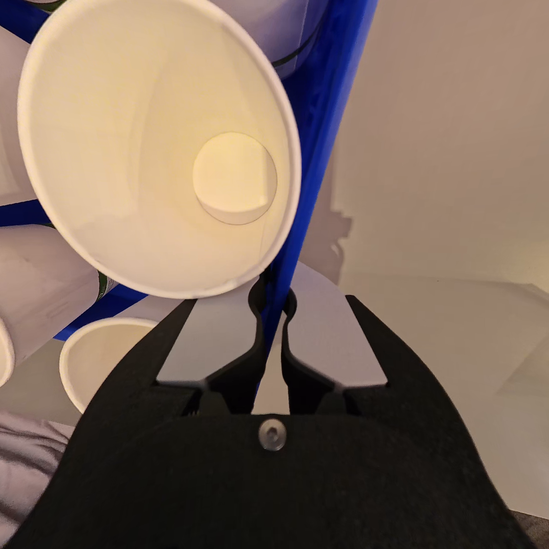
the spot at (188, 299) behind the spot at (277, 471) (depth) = 47 mm
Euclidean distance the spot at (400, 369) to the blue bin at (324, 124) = 79 mm
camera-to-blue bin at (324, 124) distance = 74 mm
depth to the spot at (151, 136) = 108 mm
